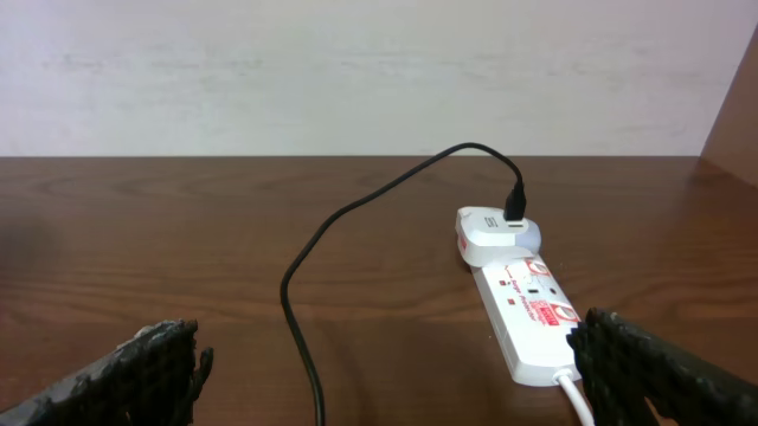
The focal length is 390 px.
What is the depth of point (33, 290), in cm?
34.9
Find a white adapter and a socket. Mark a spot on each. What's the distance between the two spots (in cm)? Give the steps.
White adapter: pixel (492, 232), depth: about 33.7 cm
Socket: pixel (533, 312), depth: about 29.7 cm
Difference across the image: about 6.4 cm
Depth difference = 33.7 - 29.7 = 4.0 cm
Total distance = sqrt(difference across the image^2 + depth difference^2) = sqrt(6.4^2 + 4.0^2) = 7.5 cm
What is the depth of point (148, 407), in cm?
7.7
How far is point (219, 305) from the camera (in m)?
0.34
